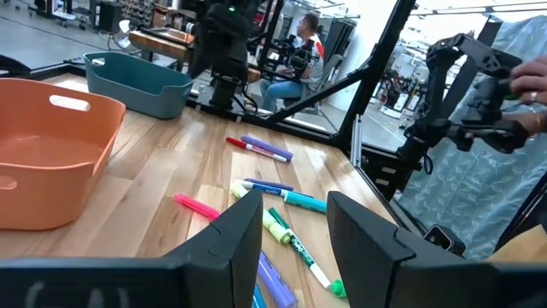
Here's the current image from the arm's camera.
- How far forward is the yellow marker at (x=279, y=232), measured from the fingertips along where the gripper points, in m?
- approx. 0.207 metres
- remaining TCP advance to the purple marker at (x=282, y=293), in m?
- approx. 0.116 metres
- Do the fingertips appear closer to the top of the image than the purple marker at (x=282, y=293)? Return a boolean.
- true
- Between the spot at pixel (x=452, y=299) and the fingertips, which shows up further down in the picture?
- the spot at pixel (x=452, y=299)
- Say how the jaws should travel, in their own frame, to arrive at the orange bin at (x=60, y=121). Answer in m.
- left 0.316 metres / down 0.029 metres / forward 0.284 metres
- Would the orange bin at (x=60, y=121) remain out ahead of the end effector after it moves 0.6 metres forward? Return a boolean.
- false
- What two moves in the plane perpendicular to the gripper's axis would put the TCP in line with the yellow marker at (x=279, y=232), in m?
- left 0.005 metres / down 0.157 metres
